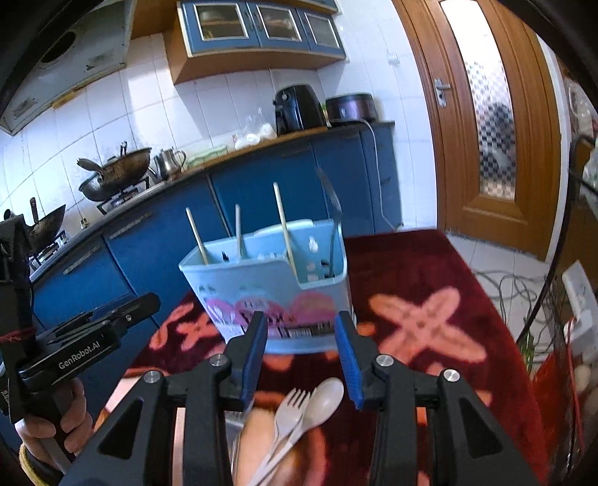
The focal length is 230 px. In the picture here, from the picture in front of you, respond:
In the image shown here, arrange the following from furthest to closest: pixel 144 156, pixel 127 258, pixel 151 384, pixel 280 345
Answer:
1. pixel 144 156
2. pixel 127 258
3. pixel 280 345
4. pixel 151 384

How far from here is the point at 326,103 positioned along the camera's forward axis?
1.219 m

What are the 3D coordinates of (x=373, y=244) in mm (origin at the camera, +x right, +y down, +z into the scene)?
(148, -30, 447)

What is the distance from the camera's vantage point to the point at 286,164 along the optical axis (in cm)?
82.3

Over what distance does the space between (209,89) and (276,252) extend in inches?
48.66

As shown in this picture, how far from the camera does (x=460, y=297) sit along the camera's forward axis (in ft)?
0.863

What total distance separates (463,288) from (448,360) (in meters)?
0.133

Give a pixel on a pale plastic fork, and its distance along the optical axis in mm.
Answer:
(288, 411), 191 mm

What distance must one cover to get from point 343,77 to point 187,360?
180.5 centimetres

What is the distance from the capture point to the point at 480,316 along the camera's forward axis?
0.223 meters

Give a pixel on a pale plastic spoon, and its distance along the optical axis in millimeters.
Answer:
(325, 398), 194 millimeters

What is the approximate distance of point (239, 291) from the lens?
0.235 m

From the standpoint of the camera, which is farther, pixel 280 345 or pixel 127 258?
pixel 127 258

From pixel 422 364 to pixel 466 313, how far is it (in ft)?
0.339

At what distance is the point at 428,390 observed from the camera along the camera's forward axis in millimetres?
63

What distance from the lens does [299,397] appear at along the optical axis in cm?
20.5

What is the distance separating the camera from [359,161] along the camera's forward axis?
1.109 metres

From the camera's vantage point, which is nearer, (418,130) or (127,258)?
(127,258)

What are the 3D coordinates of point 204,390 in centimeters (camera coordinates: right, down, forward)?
(-3.1, 4.2, 6.1)
